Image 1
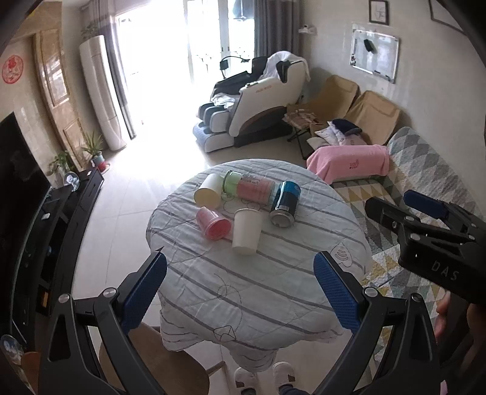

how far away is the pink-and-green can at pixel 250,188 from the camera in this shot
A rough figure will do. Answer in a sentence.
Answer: From the viewpoint of this photo, the pink-and-green can at pixel 250,188 is 19 inches away.
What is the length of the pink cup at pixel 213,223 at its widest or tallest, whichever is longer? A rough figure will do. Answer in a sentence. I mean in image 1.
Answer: The length of the pink cup at pixel 213,223 is about 3 inches.
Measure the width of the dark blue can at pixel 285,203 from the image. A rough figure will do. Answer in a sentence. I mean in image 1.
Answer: The span of the dark blue can at pixel 285,203 from edge to edge is 2 inches.
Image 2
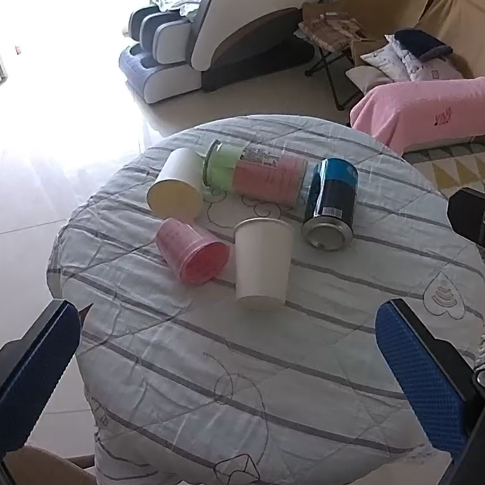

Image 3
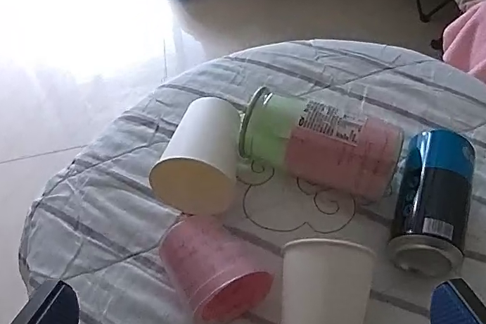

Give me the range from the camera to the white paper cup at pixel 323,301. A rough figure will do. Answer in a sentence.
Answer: Seen from the camera, the white paper cup at pixel 323,301 lies at a depth of 11 inches.
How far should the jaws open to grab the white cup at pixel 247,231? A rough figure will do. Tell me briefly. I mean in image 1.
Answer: The white cup at pixel 247,231 measures 2 inches across.
